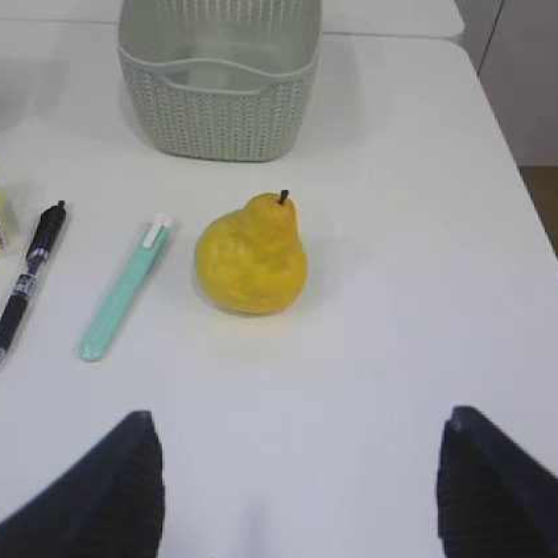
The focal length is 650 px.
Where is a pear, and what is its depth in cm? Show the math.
Location: (251, 256)
Opposite edges: (197, 268), (301, 246)
Size in the image = sqrt((301 - 197)^2 + (268 - 246)^2) = 106 px
True size: about 6.8 cm
Distance from the camera = focal length * true size / size in the image = 650 * 6.8 / 106 = 41.7 cm
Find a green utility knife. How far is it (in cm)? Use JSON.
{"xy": [112, 313], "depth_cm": 42.0}
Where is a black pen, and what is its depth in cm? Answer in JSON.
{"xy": [52, 220], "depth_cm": 46.3}
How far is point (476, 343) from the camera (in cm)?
44.0
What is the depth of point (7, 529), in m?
0.079
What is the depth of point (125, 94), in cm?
57.8
